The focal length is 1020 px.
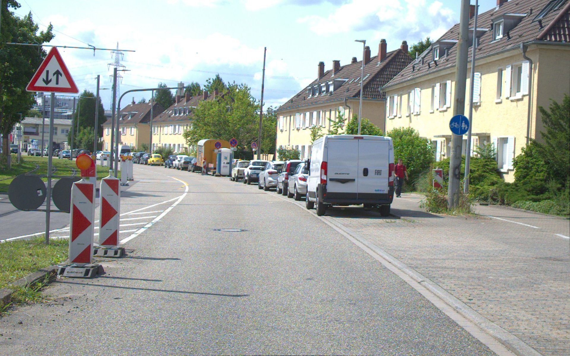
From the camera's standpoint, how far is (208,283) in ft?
40.9

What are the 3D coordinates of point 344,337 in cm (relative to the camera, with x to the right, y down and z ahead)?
(53, 141, 886)

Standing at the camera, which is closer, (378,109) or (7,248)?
(7,248)

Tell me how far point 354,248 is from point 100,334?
31.0 feet

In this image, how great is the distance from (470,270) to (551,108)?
72.6 feet

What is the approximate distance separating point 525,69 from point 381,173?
52.5 feet

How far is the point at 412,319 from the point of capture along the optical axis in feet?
32.4

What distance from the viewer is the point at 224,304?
10634mm

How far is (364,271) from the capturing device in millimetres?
14130

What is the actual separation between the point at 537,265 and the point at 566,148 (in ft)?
65.8

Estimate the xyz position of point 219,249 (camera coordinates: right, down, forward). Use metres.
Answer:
(-1.05, 1.25, 16.99)

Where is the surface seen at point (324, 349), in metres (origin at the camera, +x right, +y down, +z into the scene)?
(0.33, 1.41, 8.25)

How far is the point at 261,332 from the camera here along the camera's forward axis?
9.06 m

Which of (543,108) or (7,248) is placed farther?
(543,108)

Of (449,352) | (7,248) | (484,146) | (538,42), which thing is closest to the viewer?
(449,352)

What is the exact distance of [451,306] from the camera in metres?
11.0

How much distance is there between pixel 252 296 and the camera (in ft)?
37.1

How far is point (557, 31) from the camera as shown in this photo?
126ft

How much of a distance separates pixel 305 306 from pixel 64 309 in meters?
2.47

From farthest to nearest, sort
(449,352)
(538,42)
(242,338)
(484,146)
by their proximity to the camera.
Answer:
1. (484,146)
2. (538,42)
3. (242,338)
4. (449,352)

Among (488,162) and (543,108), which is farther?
(488,162)

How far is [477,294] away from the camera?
11948mm

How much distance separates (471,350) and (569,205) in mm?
23206
